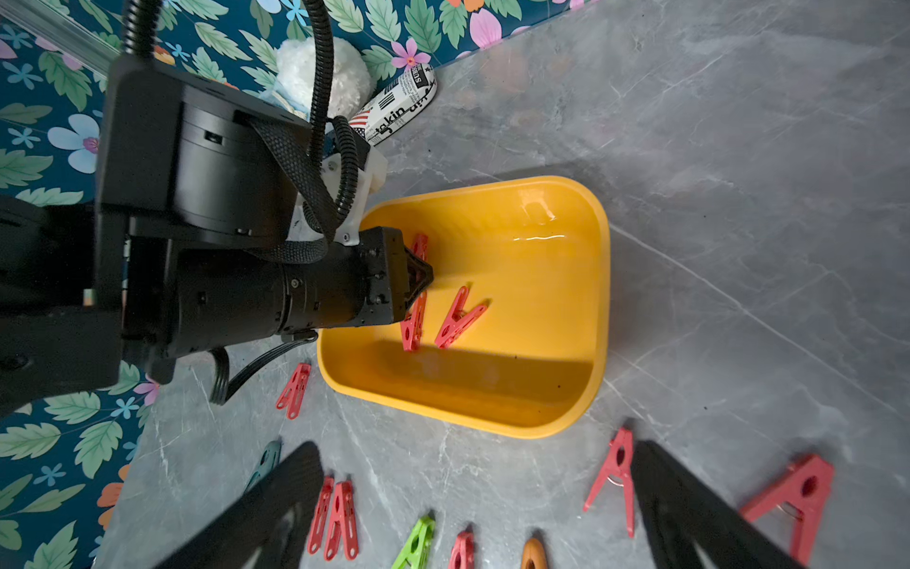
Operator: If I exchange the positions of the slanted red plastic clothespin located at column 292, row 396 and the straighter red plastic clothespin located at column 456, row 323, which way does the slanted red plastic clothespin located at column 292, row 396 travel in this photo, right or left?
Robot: right
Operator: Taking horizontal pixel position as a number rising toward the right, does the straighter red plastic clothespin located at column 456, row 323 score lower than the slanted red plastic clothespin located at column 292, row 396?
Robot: no
